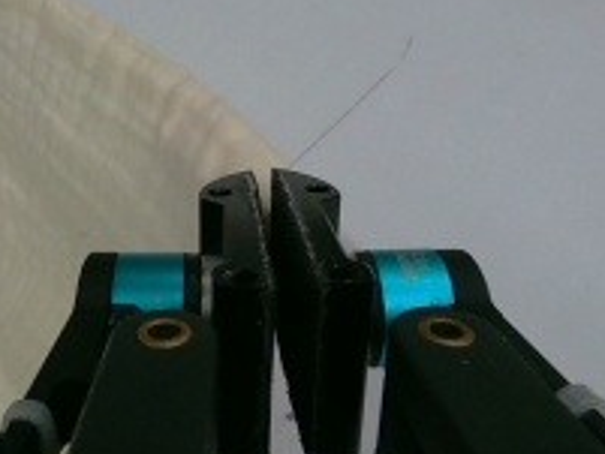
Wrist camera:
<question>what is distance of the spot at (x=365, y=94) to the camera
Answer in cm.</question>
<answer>Close to 23.1 centimetres.</answer>
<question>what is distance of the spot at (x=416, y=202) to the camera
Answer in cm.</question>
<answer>Close to 20.7 centimetres.</answer>
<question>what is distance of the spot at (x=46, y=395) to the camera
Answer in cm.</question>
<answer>Close to 6.8 centimetres.</answer>
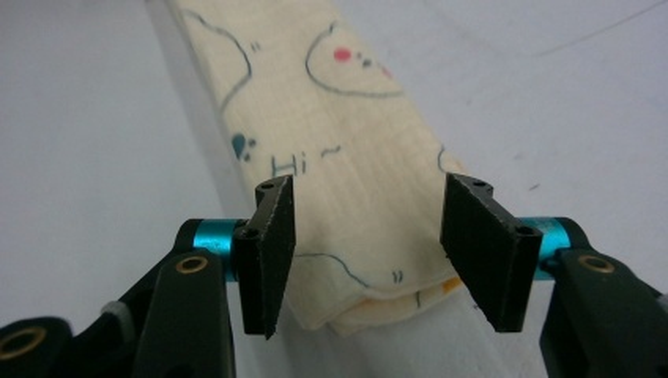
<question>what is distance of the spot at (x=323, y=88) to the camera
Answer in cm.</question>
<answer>Close to 14.4 centimetres.</answer>
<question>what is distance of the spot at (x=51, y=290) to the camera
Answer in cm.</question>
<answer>Close to 12.1 centimetres.</answer>
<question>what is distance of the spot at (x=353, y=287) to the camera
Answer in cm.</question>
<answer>Close to 9.1 centimetres.</answer>
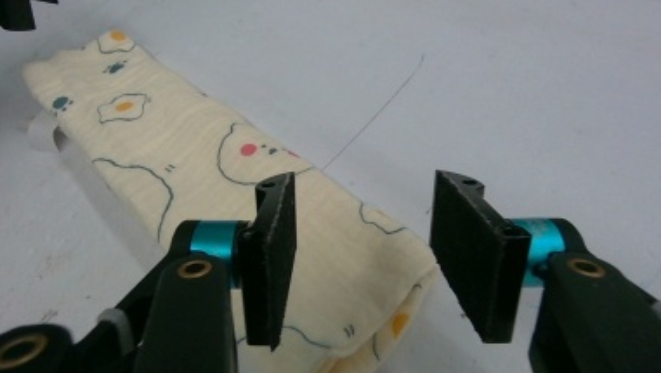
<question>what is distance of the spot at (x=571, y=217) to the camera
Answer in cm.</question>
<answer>Close to 14.4 centimetres.</answer>
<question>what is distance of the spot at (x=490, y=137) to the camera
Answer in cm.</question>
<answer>Close to 17.3 centimetres.</answer>
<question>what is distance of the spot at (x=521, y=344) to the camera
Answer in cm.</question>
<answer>Close to 12.5 centimetres.</answer>
